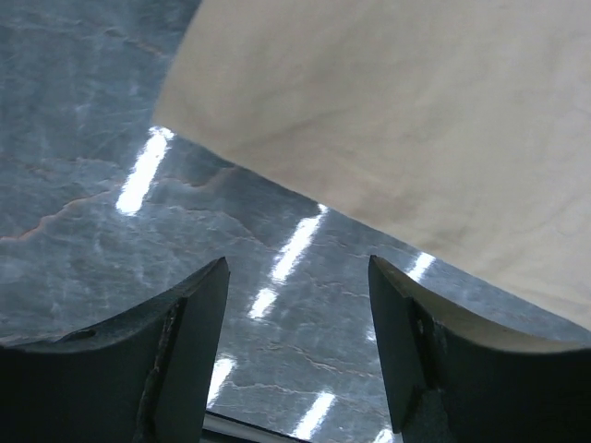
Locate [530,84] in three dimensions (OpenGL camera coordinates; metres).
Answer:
(0.125, 0.075, -0.194)

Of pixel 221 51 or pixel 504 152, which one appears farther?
pixel 504 152

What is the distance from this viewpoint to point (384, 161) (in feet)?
0.649

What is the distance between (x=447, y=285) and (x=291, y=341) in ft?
0.350

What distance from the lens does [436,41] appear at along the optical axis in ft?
0.591

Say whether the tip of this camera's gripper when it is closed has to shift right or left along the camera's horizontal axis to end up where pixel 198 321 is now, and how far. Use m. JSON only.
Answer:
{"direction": "left", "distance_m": 0.029}

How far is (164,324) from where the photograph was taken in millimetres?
84

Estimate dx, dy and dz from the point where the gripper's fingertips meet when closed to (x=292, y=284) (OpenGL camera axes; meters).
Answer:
(-0.003, -0.018, -0.067)

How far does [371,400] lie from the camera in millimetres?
257

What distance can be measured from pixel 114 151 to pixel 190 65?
0.056 metres

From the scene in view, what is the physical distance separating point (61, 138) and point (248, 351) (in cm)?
15.7

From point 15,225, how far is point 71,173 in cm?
4.1

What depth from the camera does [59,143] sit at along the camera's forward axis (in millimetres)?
172

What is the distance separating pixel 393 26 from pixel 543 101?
9.6cm

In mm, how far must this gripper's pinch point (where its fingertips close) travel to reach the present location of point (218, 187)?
69

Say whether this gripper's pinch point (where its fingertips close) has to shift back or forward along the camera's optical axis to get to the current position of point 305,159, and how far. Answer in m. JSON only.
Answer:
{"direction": "forward", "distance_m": 0.042}

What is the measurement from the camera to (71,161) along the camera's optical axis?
0.176 m

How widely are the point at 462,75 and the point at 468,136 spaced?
0.033m

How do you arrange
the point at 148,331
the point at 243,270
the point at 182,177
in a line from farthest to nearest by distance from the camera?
the point at 243,270 → the point at 182,177 → the point at 148,331

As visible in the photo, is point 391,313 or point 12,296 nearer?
point 391,313

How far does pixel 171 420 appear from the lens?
0.086 metres

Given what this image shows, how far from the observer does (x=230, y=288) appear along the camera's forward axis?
21.1cm

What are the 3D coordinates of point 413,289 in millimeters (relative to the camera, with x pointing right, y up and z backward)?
(33, -20, -107)

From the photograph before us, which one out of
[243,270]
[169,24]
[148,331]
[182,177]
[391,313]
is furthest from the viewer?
[243,270]

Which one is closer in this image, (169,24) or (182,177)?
(169,24)

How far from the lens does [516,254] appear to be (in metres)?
0.231

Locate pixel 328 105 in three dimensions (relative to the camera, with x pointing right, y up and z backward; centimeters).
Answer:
(1.4, 5.9, -18.3)
